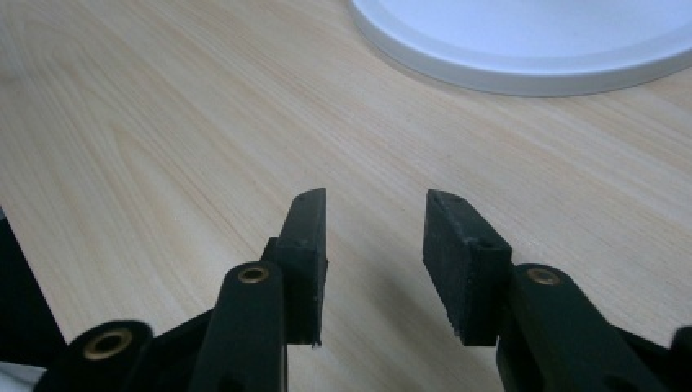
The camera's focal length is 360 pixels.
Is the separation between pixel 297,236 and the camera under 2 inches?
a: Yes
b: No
b
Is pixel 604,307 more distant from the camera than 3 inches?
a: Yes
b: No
a
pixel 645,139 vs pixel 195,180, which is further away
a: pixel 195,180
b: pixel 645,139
a
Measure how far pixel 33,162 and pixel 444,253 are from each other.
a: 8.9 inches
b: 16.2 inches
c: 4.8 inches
a
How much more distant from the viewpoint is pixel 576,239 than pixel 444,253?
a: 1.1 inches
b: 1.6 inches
b
